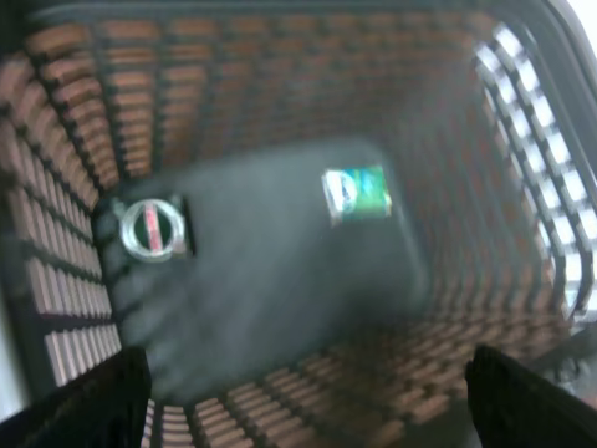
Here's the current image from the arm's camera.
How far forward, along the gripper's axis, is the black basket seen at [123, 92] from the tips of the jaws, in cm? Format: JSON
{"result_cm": 22.0}
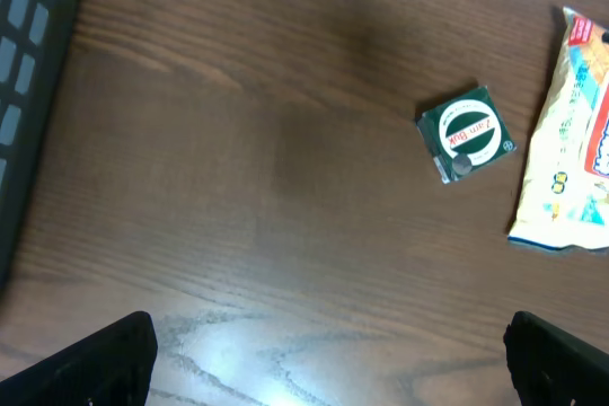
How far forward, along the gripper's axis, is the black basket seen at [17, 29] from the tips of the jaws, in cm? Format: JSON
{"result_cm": 18.2}
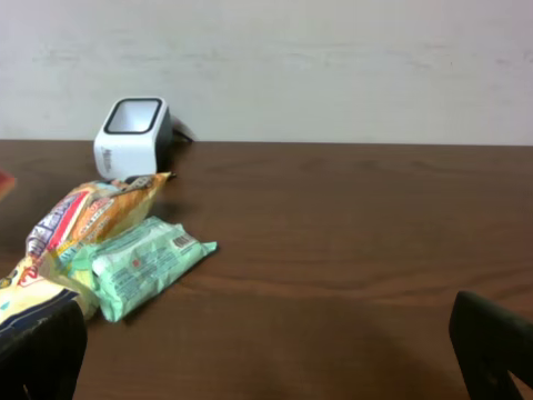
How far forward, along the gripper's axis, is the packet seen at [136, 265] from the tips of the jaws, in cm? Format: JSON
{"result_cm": 18.4}
